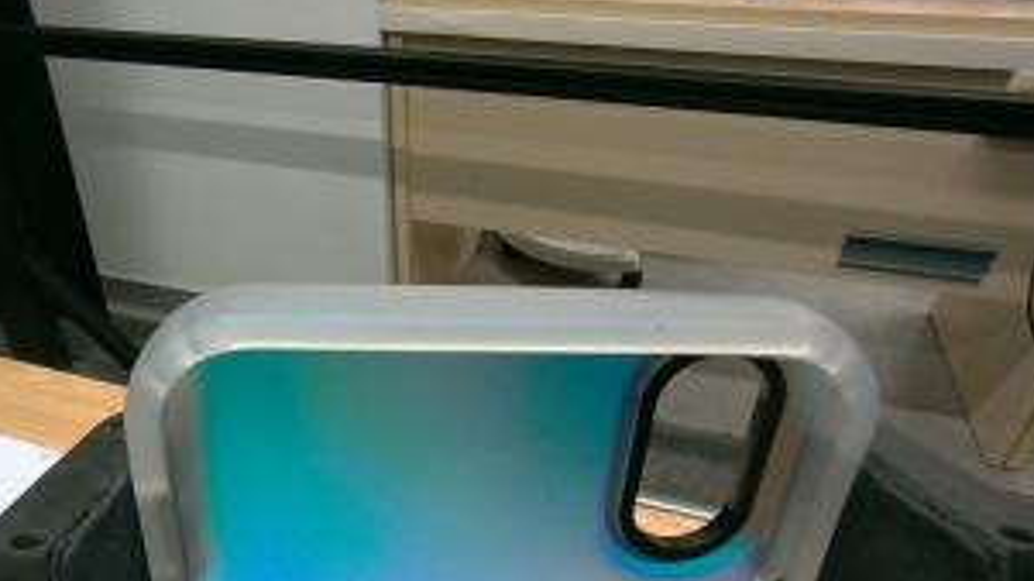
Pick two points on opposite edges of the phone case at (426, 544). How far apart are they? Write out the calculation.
Real size ≈ 7.0 cm
Edge pixels: (149, 544), (826, 544)
Size in the image = 826 - 149 = 677 px
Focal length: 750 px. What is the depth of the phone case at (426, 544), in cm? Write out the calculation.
Depth = focal length * real size / size in the image = 750 * 7.0 / 677 = 7.8 cm
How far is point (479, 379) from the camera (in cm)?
7.0
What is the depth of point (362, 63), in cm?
102.2
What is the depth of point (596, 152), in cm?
131.1
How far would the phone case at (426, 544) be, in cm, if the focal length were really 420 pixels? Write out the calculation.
Depth = focal length * real size / size in the image = 420 * 7.0 / 677 = 4.3 cm
